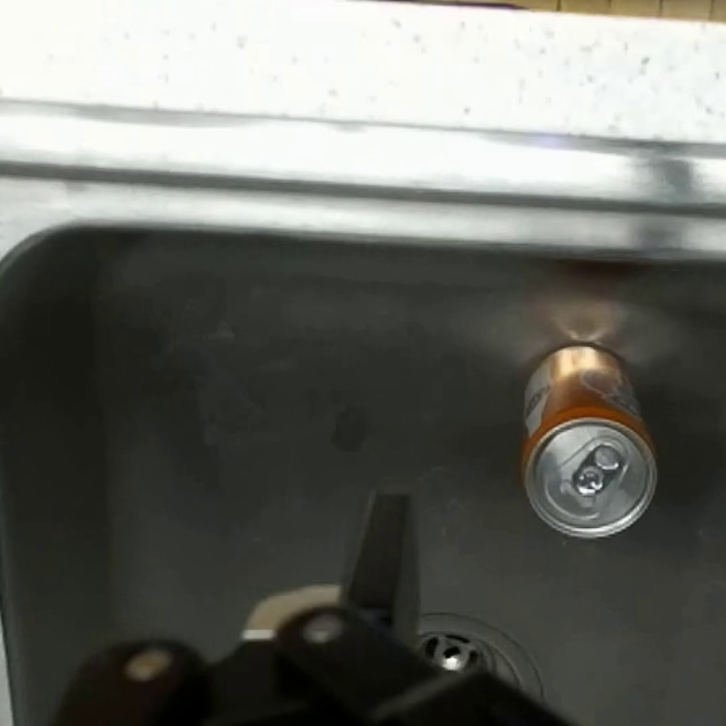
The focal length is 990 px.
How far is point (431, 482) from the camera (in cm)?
51.6
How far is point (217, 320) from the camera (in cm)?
48.6
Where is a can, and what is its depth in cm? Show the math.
Position in the image: (585, 447)
Edges: (522, 454), (647, 429)
Size in pixels = sqrt((647 - 522)**2 + (454 - 429)**2) = 127 px
Physical size ~ 5.3 cm
Distance from the camera = focal length * physical size / size in pixels = 990 * 5.3 / 127 = 41.3 cm
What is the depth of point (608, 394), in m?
0.444
